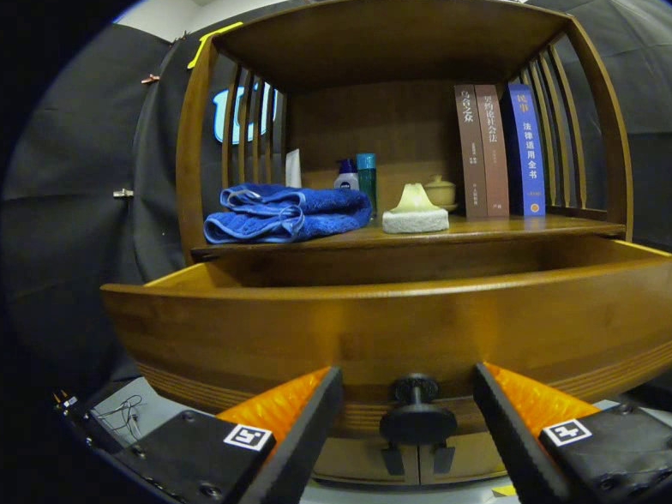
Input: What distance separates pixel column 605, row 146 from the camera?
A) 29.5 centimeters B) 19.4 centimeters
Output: B
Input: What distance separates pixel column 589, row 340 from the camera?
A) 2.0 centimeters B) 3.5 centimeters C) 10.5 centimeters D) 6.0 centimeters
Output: C
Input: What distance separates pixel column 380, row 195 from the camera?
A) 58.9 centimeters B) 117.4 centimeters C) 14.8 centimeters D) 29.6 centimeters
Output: A
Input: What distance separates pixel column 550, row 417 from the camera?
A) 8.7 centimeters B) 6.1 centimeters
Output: B
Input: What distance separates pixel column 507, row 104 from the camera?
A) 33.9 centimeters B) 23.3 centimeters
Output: A
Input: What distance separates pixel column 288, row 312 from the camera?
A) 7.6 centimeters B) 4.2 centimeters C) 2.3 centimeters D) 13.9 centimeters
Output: D
